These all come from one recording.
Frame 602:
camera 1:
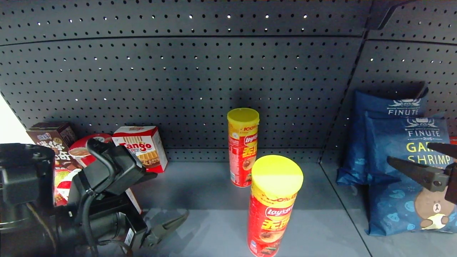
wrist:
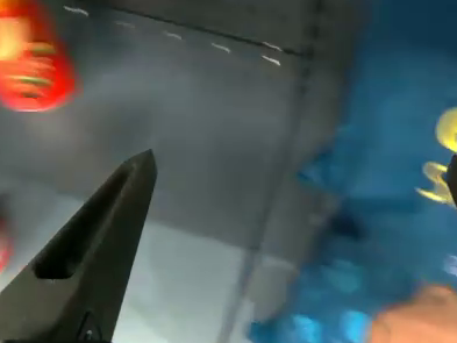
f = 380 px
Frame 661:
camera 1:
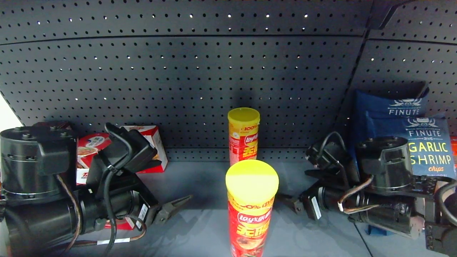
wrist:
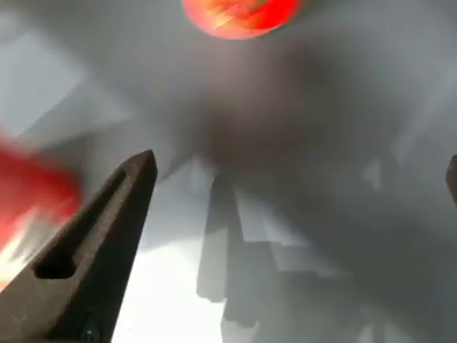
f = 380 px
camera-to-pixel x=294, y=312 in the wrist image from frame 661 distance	18 cm.
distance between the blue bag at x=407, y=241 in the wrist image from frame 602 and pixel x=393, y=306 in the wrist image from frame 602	4 cm.
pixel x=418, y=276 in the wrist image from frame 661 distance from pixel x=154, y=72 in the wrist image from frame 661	19 cm.
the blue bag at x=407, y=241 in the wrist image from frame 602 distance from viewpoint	18 cm.
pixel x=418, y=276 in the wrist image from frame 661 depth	19 cm.
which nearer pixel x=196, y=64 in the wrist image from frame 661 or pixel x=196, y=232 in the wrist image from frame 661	Pixel x=196, y=232 in the wrist image from frame 661.
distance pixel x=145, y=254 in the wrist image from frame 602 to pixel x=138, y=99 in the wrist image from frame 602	17 cm.
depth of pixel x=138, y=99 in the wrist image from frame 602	41 cm.
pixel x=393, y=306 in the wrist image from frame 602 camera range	19 cm.
